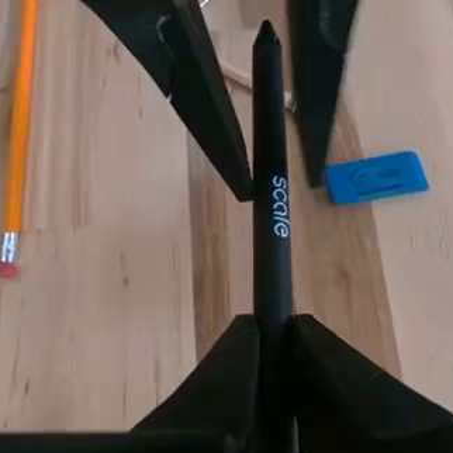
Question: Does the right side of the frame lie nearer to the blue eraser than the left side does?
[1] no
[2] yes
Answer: [2] yes

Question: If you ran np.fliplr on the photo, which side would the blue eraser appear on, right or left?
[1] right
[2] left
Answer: [2] left

